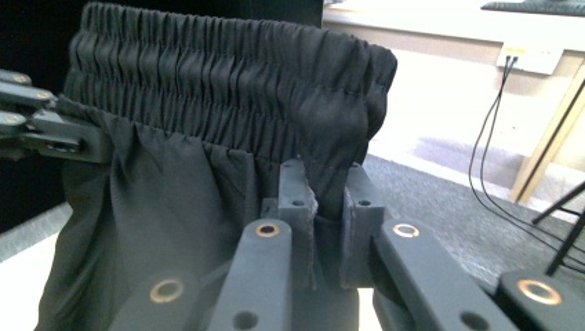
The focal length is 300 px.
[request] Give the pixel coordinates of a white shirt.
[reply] Not in view.
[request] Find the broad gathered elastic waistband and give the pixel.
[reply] (x=228, y=83)
